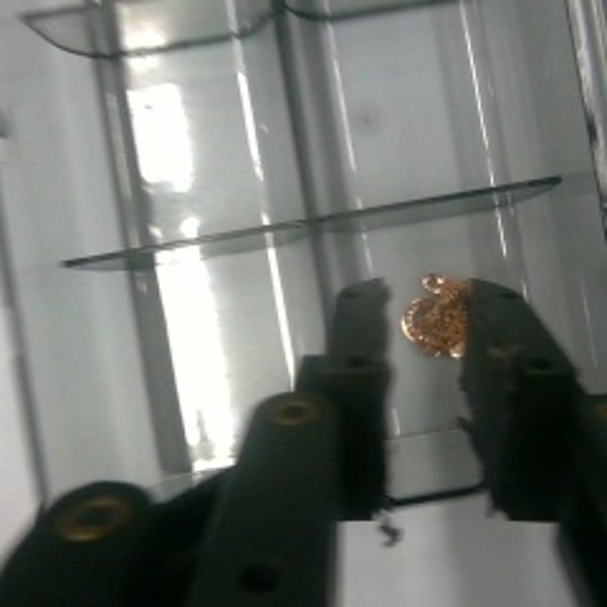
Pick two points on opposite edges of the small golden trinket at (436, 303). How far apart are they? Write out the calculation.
True span ≈ 2.1 cm
Edge pixels: (430, 352), (440, 277)
Apparent span = √((440 − 430)² + (352 − 277)²) = 76 px
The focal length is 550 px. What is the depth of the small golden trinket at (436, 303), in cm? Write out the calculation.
Depth = focal length × true span ÷ apparent span = 550 × 2.1 ÷ 76 = 15.2 cm
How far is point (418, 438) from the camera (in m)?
0.153
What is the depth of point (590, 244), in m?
0.151
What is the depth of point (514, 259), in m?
0.150
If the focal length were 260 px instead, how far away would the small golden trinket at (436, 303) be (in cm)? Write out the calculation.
Depth = focal length × true span ÷ apparent span = 260 × 2.1 ÷ 76 = 7.2 cm
